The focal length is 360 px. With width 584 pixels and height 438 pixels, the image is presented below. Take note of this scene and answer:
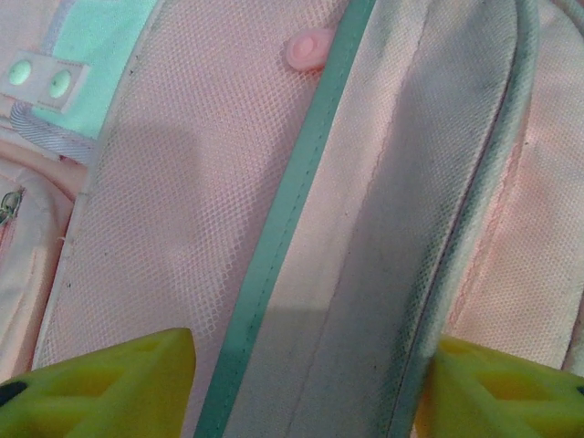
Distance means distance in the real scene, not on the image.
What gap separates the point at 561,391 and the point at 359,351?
1.59 inches

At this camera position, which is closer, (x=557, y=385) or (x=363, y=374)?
(x=557, y=385)

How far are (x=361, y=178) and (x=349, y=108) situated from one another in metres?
0.02

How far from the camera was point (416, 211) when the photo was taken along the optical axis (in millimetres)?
86

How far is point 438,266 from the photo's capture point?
77 millimetres

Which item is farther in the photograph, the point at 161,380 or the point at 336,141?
the point at 336,141

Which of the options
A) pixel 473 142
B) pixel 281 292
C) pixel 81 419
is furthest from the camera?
pixel 281 292

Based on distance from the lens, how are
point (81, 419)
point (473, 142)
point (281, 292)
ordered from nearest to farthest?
point (81, 419)
point (473, 142)
point (281, 292)

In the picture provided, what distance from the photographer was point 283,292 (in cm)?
10.0

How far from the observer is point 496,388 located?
2.78 inches

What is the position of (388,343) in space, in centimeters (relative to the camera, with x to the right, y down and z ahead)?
(2.2, 2.9, 8.1)

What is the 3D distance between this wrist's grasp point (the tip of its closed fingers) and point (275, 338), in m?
0.009

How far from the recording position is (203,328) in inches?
4.23

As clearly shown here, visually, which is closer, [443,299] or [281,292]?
[443,299]

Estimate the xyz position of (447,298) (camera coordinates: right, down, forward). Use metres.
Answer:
(0.033, 0.017, 0.075)

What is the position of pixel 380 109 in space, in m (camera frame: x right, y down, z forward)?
(0.026, -0.031, 0.102)

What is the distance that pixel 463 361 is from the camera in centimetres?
7.1

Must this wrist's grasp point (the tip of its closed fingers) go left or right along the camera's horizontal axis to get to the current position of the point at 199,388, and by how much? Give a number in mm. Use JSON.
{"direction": "left", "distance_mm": 29}

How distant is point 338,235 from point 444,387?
4.6 cm

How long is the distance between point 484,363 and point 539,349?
0.116ft

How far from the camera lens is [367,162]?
10.2 centimetres

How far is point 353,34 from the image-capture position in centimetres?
10.3

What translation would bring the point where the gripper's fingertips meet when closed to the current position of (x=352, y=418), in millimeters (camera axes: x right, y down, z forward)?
(13, 14, -8)

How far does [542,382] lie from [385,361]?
0.03 m

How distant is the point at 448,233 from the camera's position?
7.7 cm
